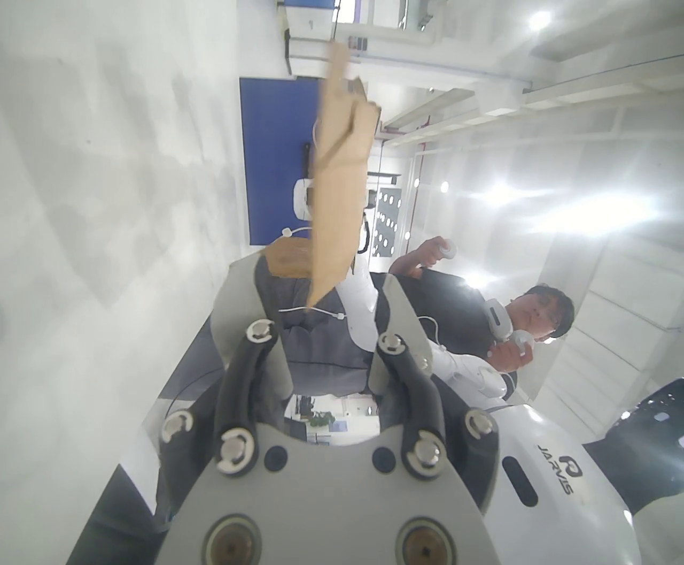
Query: Say which is more distant from the camera: the spot at pixel (567, 188) or the spot at pixel (506, 234).
Result: the spot at pixel (506, 234)
Query: Along the camera's depth axis, how much farther is the spot at pixel (108, 169) than the spot at pixel (400, 386)?
Result: 10.5 centimetres
Query: Pick the farther one: the spot at pixel (550, 265) or the spot at pixel (203, 231).
Result: the spot at pixel (550, 265)
Query: Let me know the depth of the spot at pixel (139, 234).
Result: 22.2 centimetres
Query: How far are the spot at pixel (400, 386) and the spot at pixel (567, 188) from each other?
Result: 572.5 centimetres
Query: distance between the spot at pixel (108, 169) and the spot at pixel (550, 265)?
Result: 580.5 centimetres
